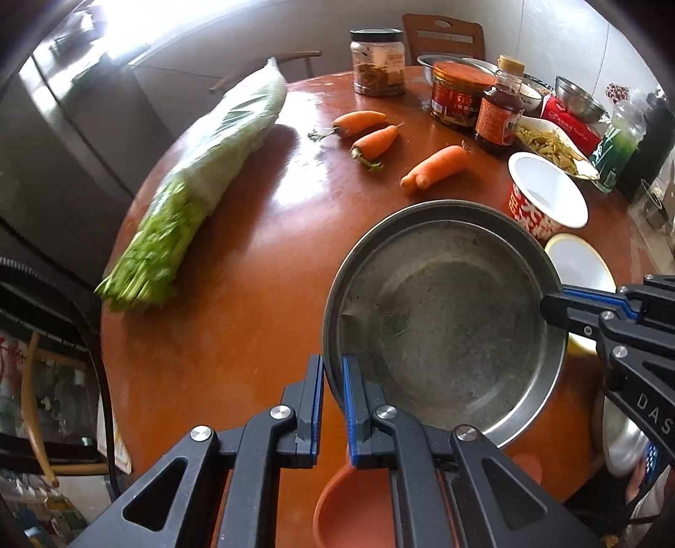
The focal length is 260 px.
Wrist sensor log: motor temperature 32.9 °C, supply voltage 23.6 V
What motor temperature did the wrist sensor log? The motor temperature was 32.9 °C.
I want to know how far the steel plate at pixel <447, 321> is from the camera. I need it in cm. 13.6
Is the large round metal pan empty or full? It is empty
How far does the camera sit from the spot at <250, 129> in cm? 26.7
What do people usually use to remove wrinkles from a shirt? A clothes iron
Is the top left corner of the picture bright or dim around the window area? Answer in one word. Bright
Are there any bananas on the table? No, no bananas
